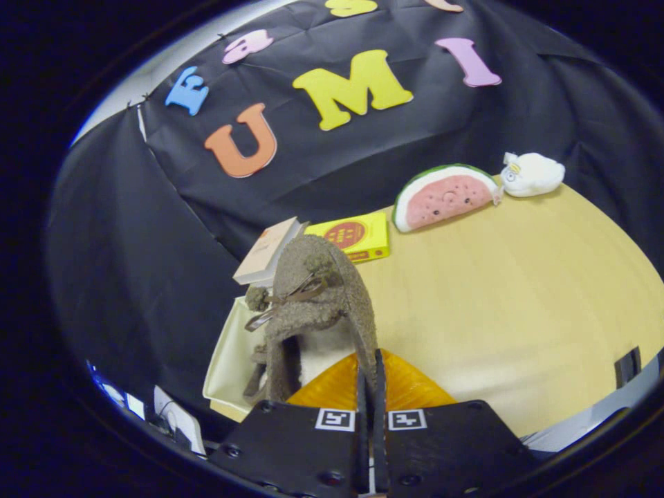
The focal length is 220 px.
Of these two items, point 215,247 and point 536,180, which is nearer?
point 536,180

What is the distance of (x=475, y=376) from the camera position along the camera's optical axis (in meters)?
0.23

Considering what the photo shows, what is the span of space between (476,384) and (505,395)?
0.06 metres

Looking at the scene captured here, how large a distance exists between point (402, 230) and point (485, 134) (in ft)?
1.89

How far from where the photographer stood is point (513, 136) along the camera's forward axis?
0.54 meters

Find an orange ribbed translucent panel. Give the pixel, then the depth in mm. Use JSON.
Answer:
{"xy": [406, 387], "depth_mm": 86}

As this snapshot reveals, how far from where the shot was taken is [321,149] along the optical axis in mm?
778

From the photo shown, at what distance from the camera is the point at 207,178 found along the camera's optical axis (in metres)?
0.91

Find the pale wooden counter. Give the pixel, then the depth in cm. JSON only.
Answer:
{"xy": [517, 304], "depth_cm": 27.2}

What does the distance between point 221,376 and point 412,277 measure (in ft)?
1.56

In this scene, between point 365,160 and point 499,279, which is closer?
point 499,279

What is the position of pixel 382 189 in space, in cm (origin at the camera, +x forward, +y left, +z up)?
(84.1, -19.4, 27.1)

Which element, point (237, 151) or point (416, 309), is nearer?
point (416, 309)

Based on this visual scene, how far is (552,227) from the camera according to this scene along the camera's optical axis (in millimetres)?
322

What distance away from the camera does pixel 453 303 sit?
14.11 inches

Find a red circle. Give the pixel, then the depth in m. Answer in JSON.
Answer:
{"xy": [353, 236], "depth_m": 0.628}

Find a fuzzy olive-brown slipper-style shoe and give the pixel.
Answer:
(320, 304)

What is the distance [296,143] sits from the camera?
0.78 metres

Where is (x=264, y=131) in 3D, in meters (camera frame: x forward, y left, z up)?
(0.753, 0.302, 0.537)

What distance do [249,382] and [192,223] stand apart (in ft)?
3.10

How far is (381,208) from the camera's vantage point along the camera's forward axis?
89.4cm
